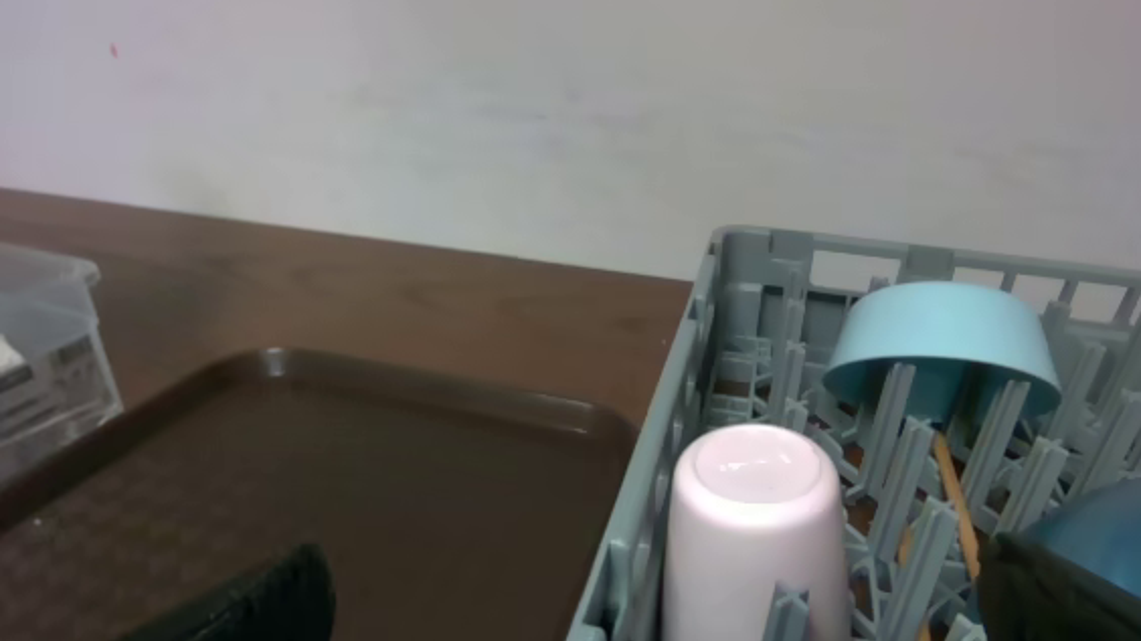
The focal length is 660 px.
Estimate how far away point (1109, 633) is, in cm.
6.8
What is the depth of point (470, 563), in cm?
31.5
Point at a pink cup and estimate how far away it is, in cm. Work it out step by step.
Position in the image: (757, 518)
Edge pixels: (665, 550), (845, 564)
Span in pixels = √((845 - 665)² + (564 - 550)²) = 181 px
True span ≈ 6.1 cm
Depth = focal length · true span / span in pixels = 660 · 6.1 / 181 = 22.2 cm
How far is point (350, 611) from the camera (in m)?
0.29
